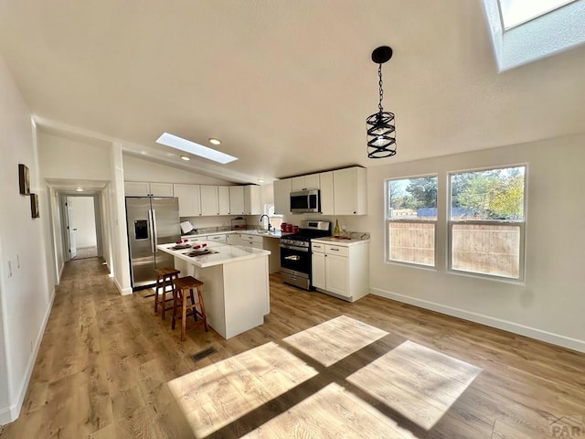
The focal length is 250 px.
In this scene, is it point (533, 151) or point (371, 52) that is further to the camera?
point (533, 151)

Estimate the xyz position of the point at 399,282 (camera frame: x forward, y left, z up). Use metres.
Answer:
(3.87, -1.65, -0.96)

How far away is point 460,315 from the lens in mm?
3240

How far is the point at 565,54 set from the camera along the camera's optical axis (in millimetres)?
1633

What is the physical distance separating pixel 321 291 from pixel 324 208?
1452 millimetres

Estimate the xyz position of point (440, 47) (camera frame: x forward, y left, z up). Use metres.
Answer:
(1.68, -0.99, 1.15)

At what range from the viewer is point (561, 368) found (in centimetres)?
223

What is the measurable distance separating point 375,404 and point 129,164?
19.0 ft

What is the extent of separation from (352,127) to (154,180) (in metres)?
4.53

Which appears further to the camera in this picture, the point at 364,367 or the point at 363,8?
the point at 364,367

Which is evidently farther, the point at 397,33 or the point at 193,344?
the point at 193,344

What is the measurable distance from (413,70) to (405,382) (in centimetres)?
250

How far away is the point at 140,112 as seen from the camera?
10.2 feet

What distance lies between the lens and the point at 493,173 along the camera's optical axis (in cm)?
294

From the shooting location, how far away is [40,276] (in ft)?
10.9

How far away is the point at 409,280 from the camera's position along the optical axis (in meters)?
3.74

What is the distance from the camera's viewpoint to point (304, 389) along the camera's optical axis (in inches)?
81.1

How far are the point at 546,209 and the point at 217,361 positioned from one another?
366cm

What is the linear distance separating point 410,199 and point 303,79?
2.44 metres

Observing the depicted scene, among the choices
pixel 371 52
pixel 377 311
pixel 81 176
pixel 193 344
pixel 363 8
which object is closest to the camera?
pixel 363 8

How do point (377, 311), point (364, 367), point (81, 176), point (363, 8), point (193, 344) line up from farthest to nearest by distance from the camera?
point (81, 176), point (377, 311), point (193, 344), point (364, 367), point (363, 8)

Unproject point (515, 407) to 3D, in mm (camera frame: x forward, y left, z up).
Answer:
(1825, -1613, -1361)

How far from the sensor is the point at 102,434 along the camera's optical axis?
1665 mm
